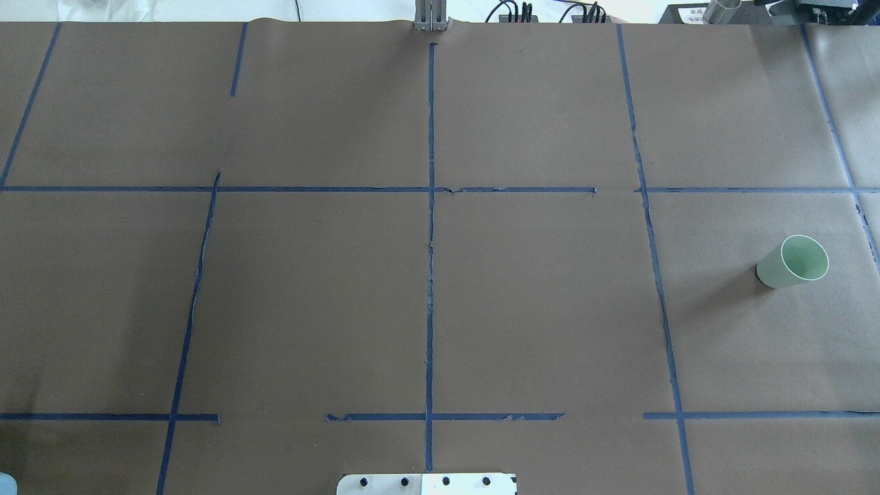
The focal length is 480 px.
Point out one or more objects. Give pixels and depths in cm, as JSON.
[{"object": "aluminium frame post", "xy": [430, 15], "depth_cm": 98.9}, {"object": "metal cup", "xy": [720, 12], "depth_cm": 106.8}]
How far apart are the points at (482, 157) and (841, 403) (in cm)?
72.7
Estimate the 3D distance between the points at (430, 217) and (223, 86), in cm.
51.4
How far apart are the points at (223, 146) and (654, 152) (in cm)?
84.3
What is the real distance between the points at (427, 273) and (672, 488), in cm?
50.7
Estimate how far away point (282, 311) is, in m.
0.818
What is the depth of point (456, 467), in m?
0.733
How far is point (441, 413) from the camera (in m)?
0.760
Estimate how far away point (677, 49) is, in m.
1.021
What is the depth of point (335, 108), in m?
0.963
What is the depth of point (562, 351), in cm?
79.2
